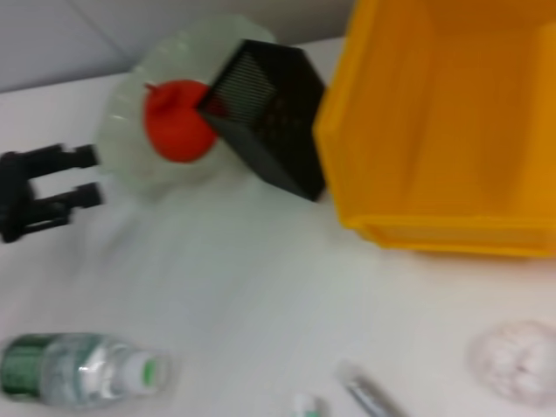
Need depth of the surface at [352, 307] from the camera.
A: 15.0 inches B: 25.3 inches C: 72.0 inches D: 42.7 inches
A
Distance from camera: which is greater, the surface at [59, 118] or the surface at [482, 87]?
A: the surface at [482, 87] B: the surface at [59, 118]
B
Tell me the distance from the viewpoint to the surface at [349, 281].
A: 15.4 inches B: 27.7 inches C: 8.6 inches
A
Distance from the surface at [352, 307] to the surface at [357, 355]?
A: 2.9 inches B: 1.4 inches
B
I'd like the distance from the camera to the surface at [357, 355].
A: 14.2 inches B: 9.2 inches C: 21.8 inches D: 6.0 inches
A
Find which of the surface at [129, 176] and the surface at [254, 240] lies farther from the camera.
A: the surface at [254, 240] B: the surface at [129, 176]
B
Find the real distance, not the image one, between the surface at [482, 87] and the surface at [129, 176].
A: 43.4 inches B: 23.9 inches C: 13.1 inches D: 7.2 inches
C
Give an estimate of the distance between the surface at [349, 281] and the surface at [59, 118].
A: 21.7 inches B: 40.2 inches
A
